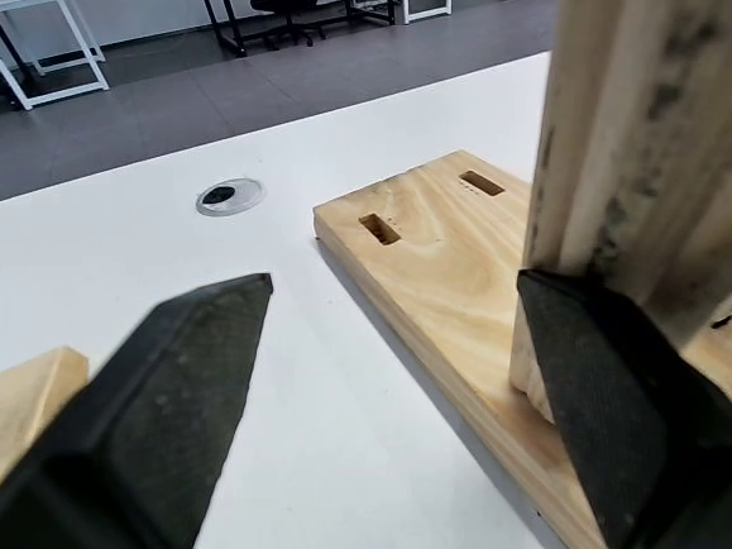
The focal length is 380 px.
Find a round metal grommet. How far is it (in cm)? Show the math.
Location: (235, 195)
Edge pixels: (196, 206), (263, 189)
Span in pixels = √((263 - 196)² + (206 - 189)²) = 69 px
Real span ≈ 5.9 cm
Distance = focal length · real span / span in pixels = 380 · 5.9 / 69 = 32.5 cm
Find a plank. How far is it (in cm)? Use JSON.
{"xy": [429, 244], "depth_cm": 22.7}
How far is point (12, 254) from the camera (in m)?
0.30
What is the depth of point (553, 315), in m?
0.07
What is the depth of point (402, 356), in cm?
20.5
